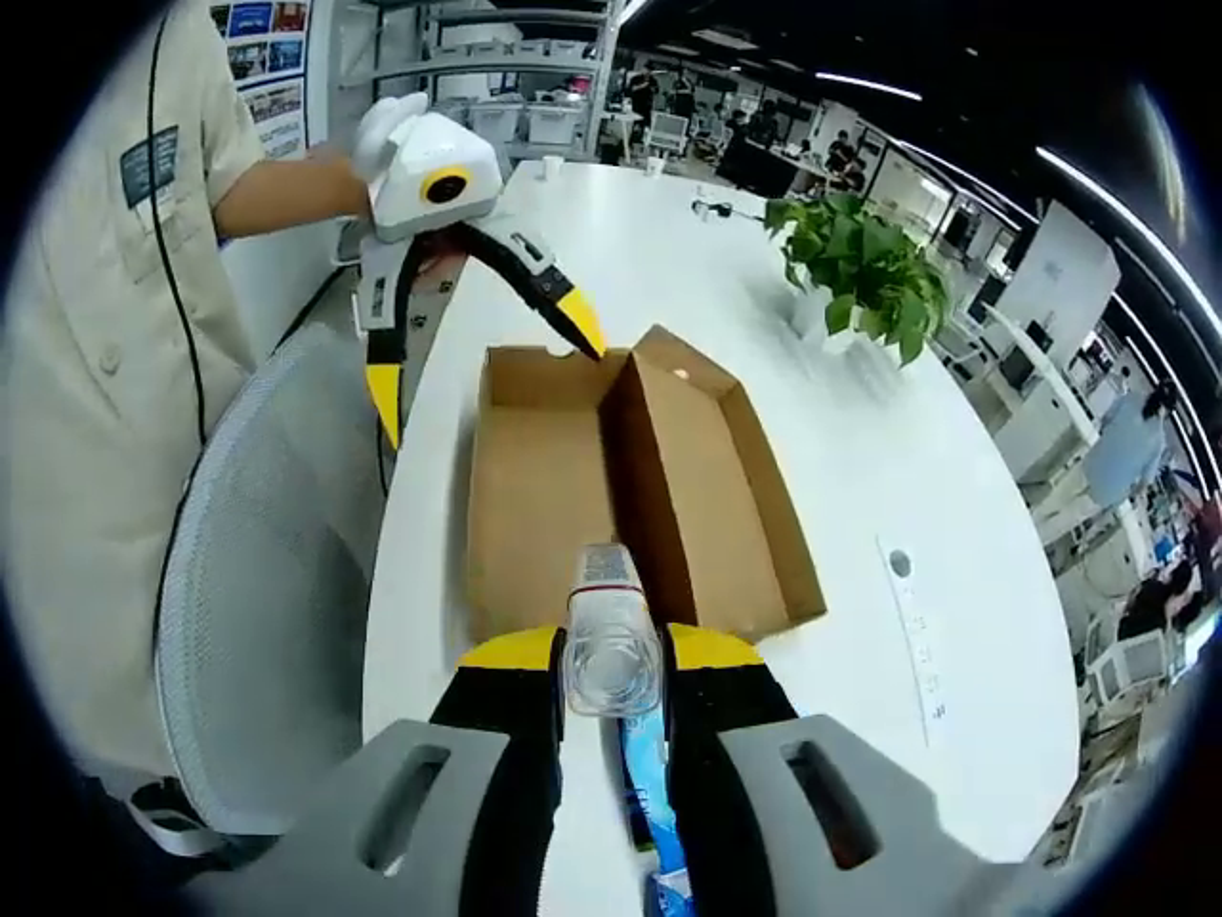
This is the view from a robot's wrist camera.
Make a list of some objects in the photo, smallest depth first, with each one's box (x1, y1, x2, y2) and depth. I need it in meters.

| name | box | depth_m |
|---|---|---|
| open cardboard box | [468, 327, 825, 640] | 0.348 |
| green potted plant | [764, 195, 947, 365] | 0.481 |
| white storage bin | [470, 101, 523, 145] | 1.590 |
| white storage bin | [527, 105, 582, 145] | 1.629 |
| metal shelf | [504, 141, 594, 162] | 1.678 |

